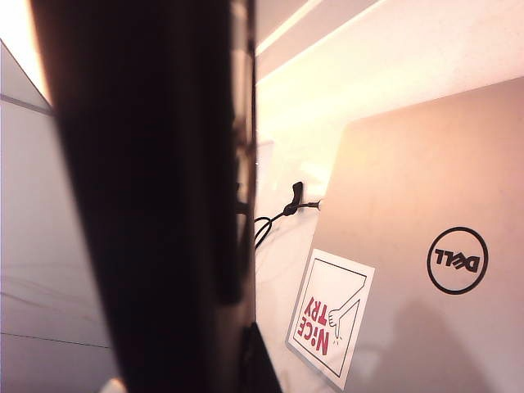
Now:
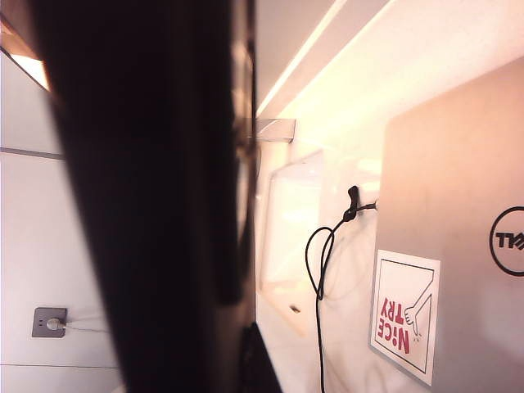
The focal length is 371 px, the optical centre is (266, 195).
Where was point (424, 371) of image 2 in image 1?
[338, 375]
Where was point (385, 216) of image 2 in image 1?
[326, 216]
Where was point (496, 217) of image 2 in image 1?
[439, 234]
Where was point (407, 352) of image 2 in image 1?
[324, 354]
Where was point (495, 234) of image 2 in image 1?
[435, 250]
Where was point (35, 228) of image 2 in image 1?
out of view
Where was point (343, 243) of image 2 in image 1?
[276, 235]
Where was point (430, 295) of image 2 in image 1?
[358, 300]
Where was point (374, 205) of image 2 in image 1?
[317, 205]
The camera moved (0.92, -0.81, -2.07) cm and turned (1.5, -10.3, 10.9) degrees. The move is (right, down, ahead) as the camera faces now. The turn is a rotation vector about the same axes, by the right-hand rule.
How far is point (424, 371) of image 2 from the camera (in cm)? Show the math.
Match in image 1: (338, 375)
Lens distortion: small
Without the rotation = (338, 375) rotated by (-1.5, 10.3, -10.9) degrees = (449, 374)
Disparity in x = 449 − 424 = 25 px
Pixels from centre = 449 − 266 = 183 px
Depth = (focal length × move right − pixels from centre × move ahead) / disparity = (371 × 0.92 − 183 × (-2.07)) / 25 = (341.32 − (-378.81)) / 25 = 720.13 / 25 = 28.8 cm
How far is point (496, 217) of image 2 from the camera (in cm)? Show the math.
Match in image 1: (439, 234)
Lens distortion: small
Without the rotation = (439, 234) rotated by (-1.5, 10.3, -10.9) degrees = (535, 205)
Disparity in x = 535 − 496 = 39 px
Pixels from centre = 535 − 266 = 269 px
Depth = (focal length × move right − pixels from centre × move ahead) / disparity = (371 × 0.92 − 269 × (-2.07)) / 39 = (341.32 − (-556.83)) / 39 = 898.15 / 39 = 23.0 cm
